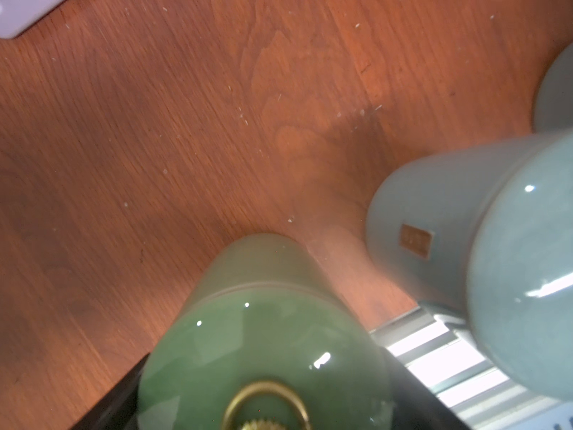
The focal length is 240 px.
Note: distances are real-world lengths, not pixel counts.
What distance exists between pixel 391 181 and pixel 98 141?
0.174 metres

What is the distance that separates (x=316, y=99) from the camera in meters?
0.145

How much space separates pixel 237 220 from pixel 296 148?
5.5cm

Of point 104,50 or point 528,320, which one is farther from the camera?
point 104,50

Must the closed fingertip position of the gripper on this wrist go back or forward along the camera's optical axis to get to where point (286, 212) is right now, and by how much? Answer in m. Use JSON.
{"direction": "forward", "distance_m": 0.057}

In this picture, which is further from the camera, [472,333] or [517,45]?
[517,45]

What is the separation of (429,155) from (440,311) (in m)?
0.098

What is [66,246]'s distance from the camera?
0.143 m

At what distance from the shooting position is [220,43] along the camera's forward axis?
0.138 meters

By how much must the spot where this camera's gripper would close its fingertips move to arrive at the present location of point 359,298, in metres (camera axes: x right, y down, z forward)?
(0.054, -0.001, 0.066)

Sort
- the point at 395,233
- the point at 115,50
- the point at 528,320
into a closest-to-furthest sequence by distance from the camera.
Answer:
the point at 528,320 < the point at 395,233 < the point at 115,50

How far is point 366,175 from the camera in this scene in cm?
15.2

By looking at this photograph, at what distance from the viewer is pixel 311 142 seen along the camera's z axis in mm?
148

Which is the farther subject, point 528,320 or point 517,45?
point 517,45

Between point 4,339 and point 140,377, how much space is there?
0.563 feet

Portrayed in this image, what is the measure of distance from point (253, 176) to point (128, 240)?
0.089 m

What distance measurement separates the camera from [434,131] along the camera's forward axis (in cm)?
15.2

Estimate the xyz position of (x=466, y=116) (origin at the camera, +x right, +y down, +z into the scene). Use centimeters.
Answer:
(10.5, -5.4, 15.3)

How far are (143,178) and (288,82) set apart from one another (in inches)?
4.06

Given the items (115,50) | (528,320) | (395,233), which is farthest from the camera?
(115,50)

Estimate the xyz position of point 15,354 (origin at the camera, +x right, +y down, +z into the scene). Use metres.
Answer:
(-0.186, 0.089, 0.147)

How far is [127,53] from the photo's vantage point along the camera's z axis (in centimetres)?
13.4

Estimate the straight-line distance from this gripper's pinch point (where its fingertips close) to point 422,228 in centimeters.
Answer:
7.6

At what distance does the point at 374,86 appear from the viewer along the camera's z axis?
147mm

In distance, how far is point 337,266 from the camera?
157 mm

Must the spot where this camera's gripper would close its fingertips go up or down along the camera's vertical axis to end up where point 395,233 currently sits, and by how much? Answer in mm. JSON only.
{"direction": "up", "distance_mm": 45}

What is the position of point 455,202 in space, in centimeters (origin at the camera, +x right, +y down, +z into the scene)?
(5.6, -0.4, 8.6)
